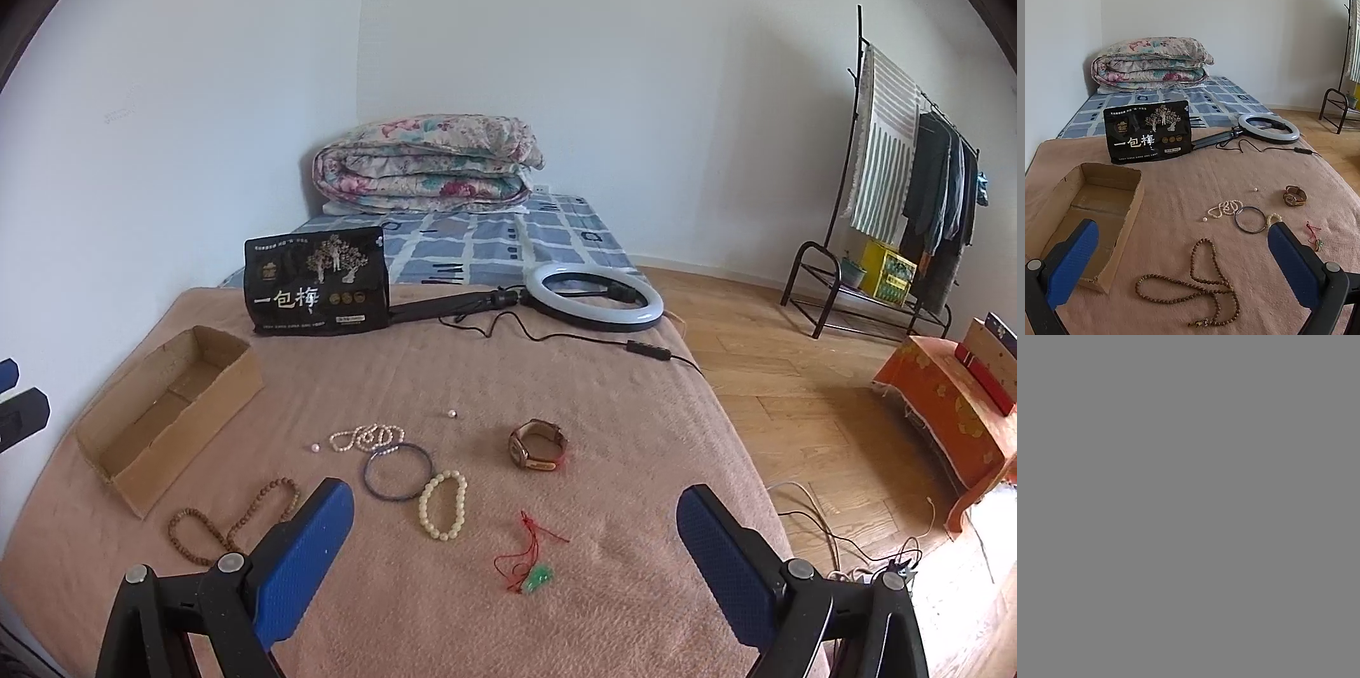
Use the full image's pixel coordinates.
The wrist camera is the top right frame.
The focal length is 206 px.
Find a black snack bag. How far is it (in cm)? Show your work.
Pixel: (1149, 131)
Edges: (1106, 136), (1190, 128)
Size in pixels = √((1190 - 1106)² + (136 - 128)²) = 84 px
Real size ≈ 23.6 cm
Depth = focal length × real size / size in pixels = 206 × 23.6 / 84 = 57.9 cm
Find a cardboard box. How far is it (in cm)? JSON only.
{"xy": [1101, 220], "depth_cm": 38.8}
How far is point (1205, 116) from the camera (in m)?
0.862
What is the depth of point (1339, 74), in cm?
171.6
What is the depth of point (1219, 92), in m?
1.222
